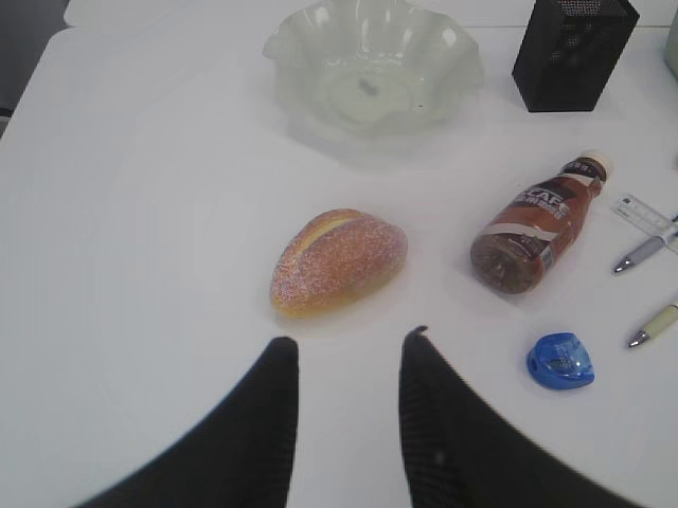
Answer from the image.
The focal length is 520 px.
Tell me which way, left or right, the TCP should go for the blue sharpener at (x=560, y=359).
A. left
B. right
B.
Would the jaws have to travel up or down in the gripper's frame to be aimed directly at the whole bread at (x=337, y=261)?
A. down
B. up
A.
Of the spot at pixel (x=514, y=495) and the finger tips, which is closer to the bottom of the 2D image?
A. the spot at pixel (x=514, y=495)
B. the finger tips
A.
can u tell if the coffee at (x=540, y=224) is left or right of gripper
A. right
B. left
A.
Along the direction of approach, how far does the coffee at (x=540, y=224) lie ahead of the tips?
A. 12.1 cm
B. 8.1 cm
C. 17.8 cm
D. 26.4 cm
D.
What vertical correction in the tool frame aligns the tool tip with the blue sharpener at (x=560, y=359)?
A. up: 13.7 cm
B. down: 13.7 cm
B.
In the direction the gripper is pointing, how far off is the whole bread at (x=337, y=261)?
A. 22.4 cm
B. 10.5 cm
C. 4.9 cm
A.
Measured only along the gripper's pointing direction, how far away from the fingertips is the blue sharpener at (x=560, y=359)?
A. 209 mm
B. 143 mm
A.
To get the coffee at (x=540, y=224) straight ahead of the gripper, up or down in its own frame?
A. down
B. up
A.
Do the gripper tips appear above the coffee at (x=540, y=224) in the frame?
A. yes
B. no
B.
